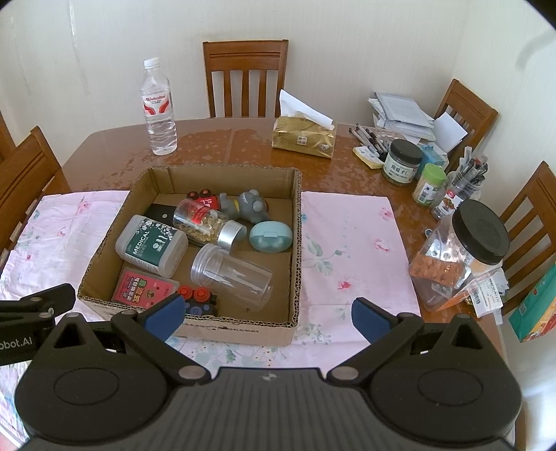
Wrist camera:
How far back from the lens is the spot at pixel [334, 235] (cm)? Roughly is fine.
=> 39 cm
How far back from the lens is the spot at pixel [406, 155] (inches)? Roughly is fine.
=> 17 in
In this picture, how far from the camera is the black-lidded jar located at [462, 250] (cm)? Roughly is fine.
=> 24 cm
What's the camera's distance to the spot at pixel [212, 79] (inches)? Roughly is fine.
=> 41 in
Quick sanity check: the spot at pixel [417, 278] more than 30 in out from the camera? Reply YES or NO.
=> NO
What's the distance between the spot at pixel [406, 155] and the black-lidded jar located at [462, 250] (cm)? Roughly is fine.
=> 26 cm
